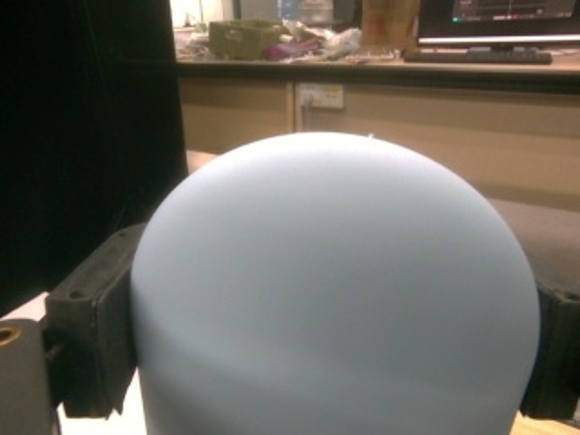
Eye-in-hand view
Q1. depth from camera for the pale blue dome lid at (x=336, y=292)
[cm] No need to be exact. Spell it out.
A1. Six centimetres

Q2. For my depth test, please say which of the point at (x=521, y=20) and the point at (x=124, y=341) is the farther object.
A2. The point at (x=521, y=20)

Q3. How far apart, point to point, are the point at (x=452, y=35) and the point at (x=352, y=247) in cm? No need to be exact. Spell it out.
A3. One hundred seventy-four centimetres

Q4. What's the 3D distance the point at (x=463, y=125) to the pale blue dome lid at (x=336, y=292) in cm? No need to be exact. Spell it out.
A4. One hundred forty-nine centimetres

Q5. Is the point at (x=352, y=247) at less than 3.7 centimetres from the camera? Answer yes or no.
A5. No

